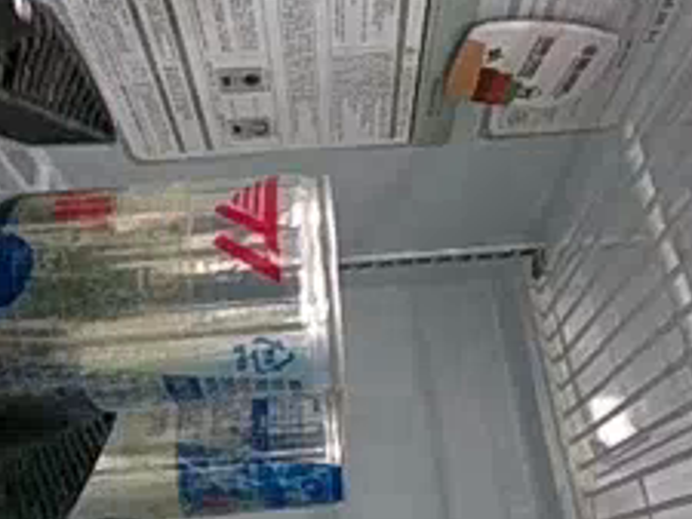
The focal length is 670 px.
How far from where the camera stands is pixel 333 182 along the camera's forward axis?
0.38 meters

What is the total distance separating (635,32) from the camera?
0.947 ft

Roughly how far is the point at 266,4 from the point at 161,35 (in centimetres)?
4.6

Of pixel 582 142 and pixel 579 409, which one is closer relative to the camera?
pixel 582 142

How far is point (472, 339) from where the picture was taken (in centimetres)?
47.4

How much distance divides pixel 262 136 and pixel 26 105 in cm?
19.2

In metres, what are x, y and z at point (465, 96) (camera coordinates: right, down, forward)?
(0.056, -0.076, 0.312)

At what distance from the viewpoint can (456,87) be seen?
307mm

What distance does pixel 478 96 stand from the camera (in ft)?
1.03

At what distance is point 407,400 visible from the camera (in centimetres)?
45.6

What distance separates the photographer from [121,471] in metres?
0.27

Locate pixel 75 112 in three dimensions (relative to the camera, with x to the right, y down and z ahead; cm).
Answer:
(-6.7, -3.6, 16.4)

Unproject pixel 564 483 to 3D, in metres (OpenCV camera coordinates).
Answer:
(0.138, 0.143, 0.422)

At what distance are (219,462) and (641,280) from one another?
212mm

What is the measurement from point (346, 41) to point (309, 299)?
0.17 metres

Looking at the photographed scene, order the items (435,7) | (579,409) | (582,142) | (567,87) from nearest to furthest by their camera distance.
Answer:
(435,7) < (567,87) < (582,142) < (579,409)

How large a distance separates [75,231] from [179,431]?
0.15 metres

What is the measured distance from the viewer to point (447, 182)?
0.39 meters

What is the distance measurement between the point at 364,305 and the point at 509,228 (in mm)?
117

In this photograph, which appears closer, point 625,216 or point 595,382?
point 625,216

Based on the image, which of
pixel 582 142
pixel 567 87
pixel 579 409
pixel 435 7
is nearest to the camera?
pixel 435 7

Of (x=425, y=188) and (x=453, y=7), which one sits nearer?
(x=453, y=7)

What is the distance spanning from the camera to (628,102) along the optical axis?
0.31 m
